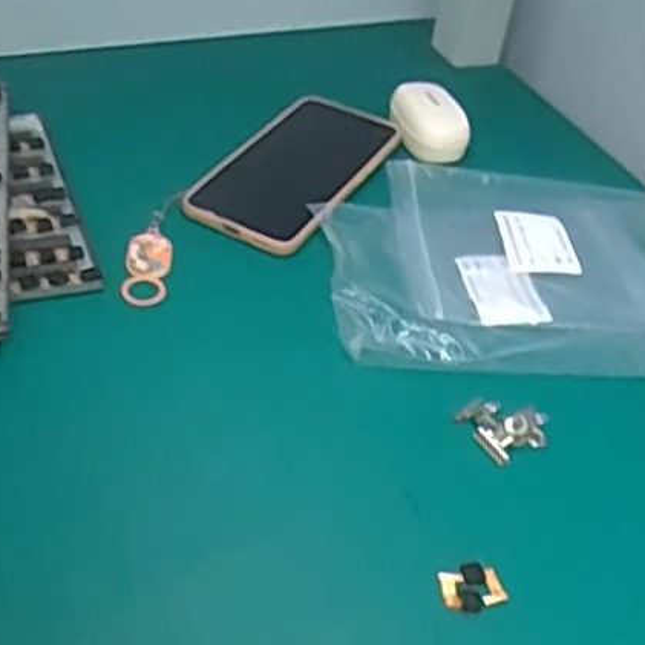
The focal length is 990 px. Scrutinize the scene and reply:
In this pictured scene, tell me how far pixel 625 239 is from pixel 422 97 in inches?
6.30

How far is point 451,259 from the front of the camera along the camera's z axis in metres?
0.58

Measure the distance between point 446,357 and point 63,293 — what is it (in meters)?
0.20

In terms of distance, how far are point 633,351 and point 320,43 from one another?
37.3 centimetres

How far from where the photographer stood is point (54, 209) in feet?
1.84

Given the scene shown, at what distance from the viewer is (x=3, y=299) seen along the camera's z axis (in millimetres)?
492

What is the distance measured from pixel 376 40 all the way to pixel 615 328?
0.36m

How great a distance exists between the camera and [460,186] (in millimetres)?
633

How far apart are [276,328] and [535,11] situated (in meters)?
0.41

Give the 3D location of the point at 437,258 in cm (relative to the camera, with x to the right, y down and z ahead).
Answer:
(6.5, -3.7, 57.5)

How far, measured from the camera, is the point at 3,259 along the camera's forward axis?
1.671ft

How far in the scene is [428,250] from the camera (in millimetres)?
578

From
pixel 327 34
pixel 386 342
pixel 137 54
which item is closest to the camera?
pixel 386 342

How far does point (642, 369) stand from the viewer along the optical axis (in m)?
0.53

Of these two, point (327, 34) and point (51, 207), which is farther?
point (327, 34)

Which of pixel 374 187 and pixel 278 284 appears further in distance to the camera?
pixel 374 187

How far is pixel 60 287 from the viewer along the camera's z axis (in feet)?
1.68

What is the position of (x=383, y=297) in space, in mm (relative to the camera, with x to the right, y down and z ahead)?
(32, -13, 534)

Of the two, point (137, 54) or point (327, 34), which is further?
point (327, 34)

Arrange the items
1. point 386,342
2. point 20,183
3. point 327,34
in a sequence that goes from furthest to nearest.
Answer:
point 327,34, point 20,183, point 386,342

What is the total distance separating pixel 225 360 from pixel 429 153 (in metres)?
0.23

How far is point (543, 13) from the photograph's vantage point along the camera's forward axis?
788 millimetres

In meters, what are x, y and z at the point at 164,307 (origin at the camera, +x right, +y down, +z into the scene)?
(-0.084, -0.008, 0.521)
